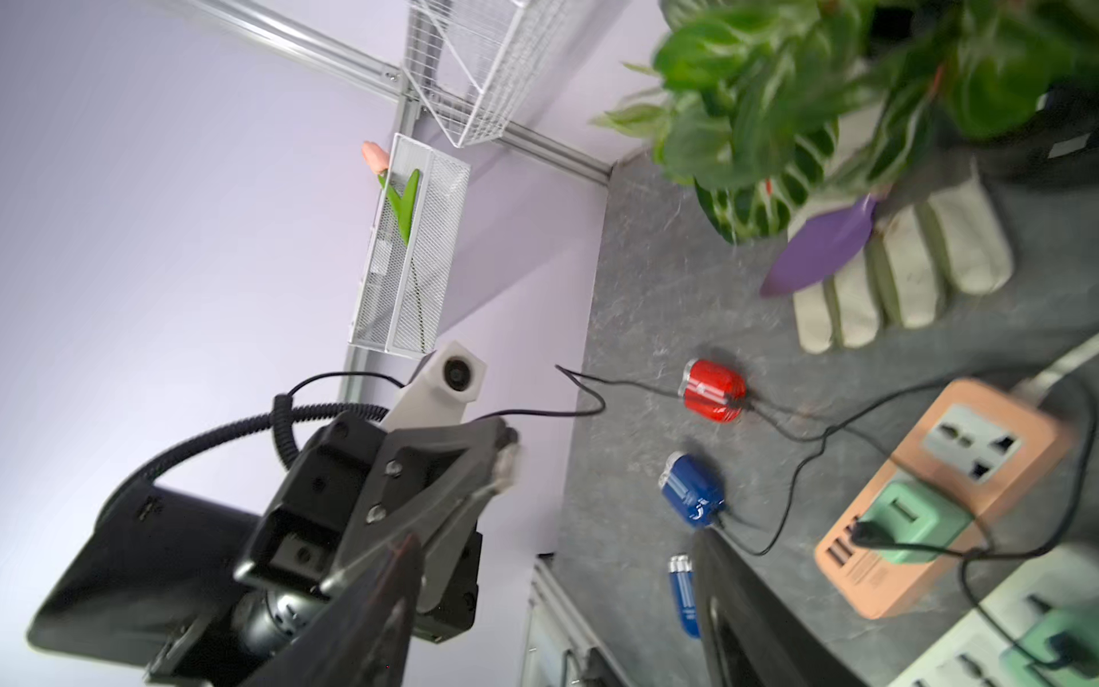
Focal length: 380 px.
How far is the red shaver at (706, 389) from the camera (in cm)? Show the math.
Actual span ≈ 6.6 cm
Edges: (682, 382), (744, 400)
Span in pixels = √((744 - 682)² + (400 - 382)²) = 65 px
Distance from the camera = focal length · actual span / span in pixels = 380 · 6.6 / 65 = 38.6 cm
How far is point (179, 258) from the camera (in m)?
0.535
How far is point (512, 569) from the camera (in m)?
0.730
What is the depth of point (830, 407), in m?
0.331
